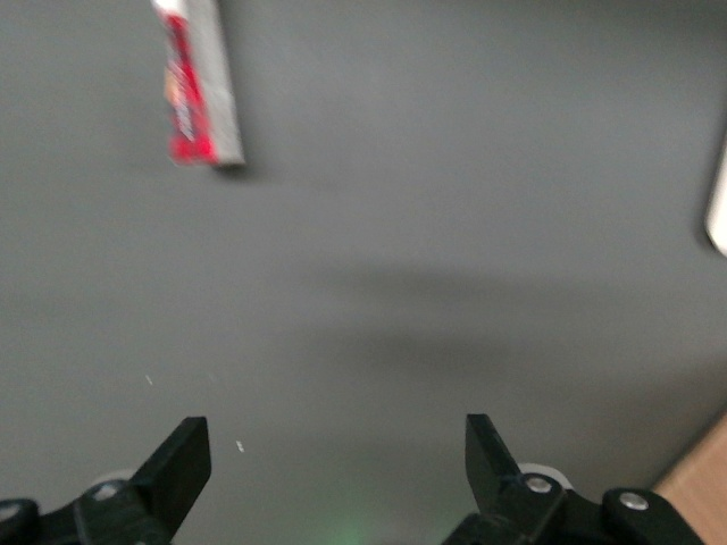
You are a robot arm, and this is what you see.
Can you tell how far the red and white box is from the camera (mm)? 390 millimetres
